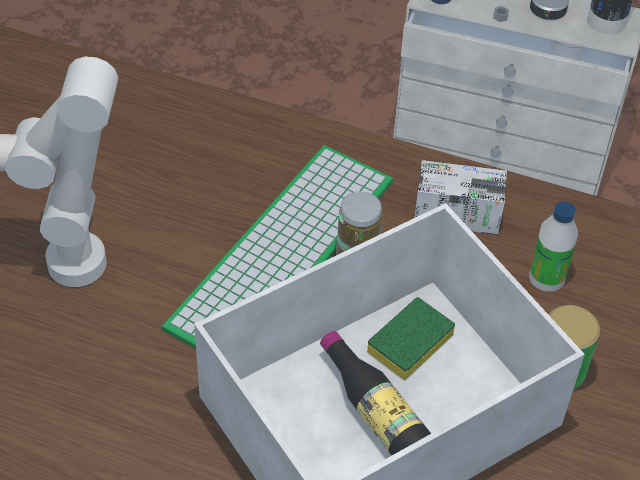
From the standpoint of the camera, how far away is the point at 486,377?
1.822 meters

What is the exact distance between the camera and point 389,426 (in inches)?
67.05

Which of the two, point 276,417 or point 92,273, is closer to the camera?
point 276,417

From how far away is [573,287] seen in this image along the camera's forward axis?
6.345ft

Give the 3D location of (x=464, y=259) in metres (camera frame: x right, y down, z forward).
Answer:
(0.202, 0.027, 1.811)

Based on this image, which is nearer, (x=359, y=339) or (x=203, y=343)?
(x=203, y=343)

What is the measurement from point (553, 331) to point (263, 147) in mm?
637

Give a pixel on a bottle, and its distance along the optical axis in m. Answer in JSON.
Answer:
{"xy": [375, 398], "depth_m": 1.726}

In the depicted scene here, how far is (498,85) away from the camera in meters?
3.039

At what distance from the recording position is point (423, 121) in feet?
10.494

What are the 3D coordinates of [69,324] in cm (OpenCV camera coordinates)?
(-36.0, 12.2, 186.3)

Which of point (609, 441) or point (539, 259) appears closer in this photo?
point (609, 441)

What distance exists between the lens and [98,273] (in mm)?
1906

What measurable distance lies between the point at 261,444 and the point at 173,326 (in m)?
0.298

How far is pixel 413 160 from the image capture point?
82.35 inches

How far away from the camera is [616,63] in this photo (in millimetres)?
3004

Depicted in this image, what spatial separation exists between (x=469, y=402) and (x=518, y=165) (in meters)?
1.504

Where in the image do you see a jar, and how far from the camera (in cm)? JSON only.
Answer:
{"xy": [358, 220], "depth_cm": 184.3}

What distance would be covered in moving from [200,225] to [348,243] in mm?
251
